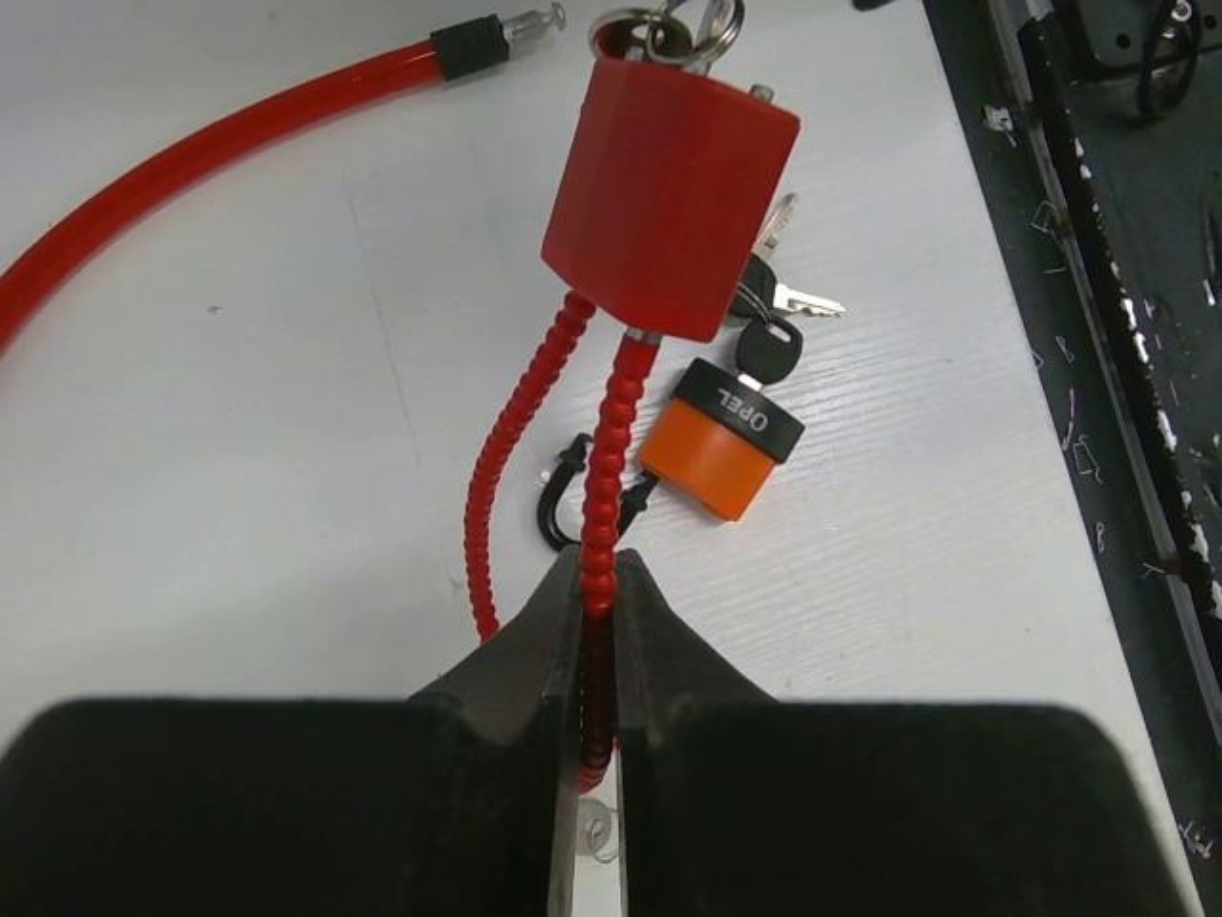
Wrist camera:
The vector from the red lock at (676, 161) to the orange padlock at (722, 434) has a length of 168mm.
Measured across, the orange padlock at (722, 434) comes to 41mm.
